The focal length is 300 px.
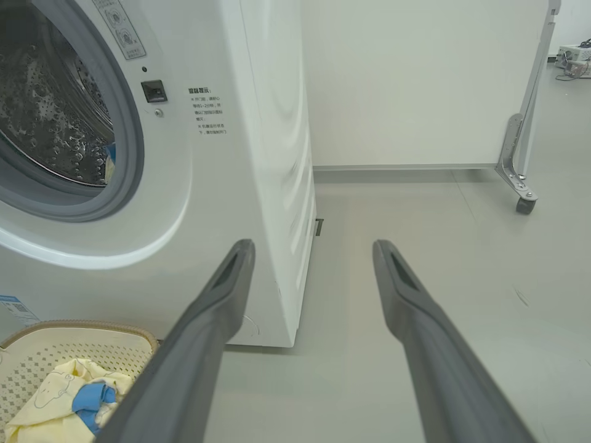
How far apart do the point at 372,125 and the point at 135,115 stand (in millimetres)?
683

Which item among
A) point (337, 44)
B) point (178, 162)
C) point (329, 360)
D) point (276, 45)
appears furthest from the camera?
point (337, 44)

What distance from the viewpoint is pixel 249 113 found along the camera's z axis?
0.284 metres

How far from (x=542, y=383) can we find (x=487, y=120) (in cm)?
66.9

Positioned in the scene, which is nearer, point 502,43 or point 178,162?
point 178,162

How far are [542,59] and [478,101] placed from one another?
16.2cm

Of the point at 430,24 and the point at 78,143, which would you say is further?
the point at 430,24

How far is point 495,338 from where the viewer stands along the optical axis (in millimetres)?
490

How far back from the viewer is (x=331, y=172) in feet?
3.477

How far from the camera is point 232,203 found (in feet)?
1.058

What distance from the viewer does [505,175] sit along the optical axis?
0.848 metres

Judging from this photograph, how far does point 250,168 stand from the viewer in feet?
0.980

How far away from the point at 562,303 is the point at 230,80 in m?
0.673

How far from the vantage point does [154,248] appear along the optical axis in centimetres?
37.9

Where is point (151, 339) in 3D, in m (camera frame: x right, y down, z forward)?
(-0.190, 0.155, 0.388)

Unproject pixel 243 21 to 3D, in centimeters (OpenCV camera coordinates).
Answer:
(-4.4, -16.8, 26.7)

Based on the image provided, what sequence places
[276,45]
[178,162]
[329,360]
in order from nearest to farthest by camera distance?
[178,162]
[276,45]
[329,360]

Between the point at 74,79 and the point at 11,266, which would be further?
the point at 74,79

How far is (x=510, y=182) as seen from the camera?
826 millimetres

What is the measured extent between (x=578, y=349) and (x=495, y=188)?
21.51 inches

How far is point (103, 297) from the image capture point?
0.447 metres

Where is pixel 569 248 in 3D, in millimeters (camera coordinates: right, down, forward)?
(616, 59, 657)

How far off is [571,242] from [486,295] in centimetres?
30.1
